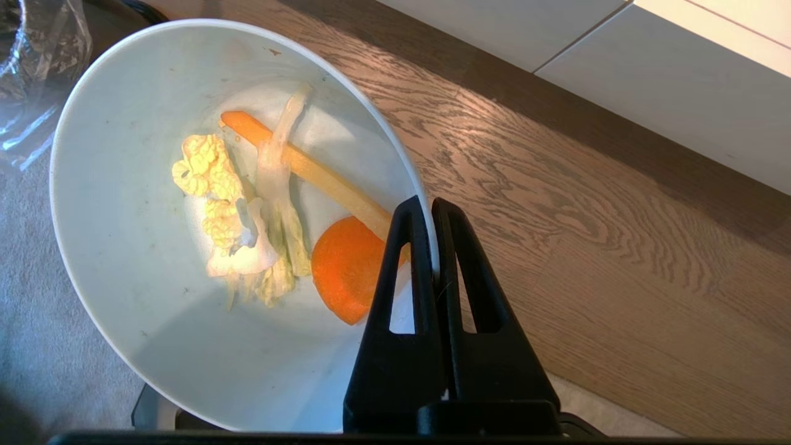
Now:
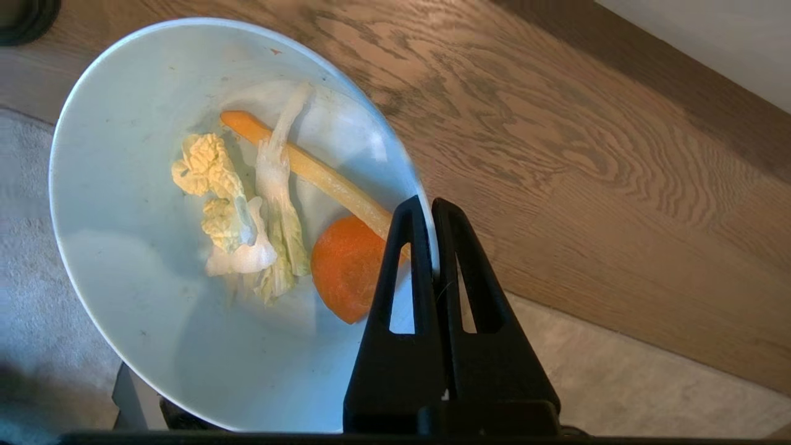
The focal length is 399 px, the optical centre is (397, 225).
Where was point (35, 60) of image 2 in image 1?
hidden
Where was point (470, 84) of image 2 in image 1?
[472, 157]
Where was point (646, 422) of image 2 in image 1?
out of view
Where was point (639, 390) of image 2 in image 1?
out of view
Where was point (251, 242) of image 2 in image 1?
moved
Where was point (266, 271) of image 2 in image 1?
moved
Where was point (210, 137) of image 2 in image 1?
moved
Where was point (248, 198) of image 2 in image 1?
moved
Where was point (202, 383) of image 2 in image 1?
moved
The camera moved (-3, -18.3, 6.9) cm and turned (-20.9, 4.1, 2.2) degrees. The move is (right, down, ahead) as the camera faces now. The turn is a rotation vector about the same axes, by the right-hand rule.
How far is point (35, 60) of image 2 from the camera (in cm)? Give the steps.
Match in image 1: hidden, so can't triangulate
Estimated depth ≈ 57.4 cm
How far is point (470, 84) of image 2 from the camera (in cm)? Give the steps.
Match in image 1: (472, 157)
Lens distortion: small
Corrected for the turn = (472, 157) rotated by (20.9, -4.1, -2.2) degrees = (445, -12)
Shift in y = -12 - 84 = -96 px
Pixels from centre = -12 - 225 = -237 px
Depth = (focal length · move down - pixels from centre · move ahead) / shift = (399 · (-18.3) - (-237) · 6.9) / (-96) = (-7301.7 - (-1635.3)) / (-96) = -5666.4 / (-96) = 59.0 cm
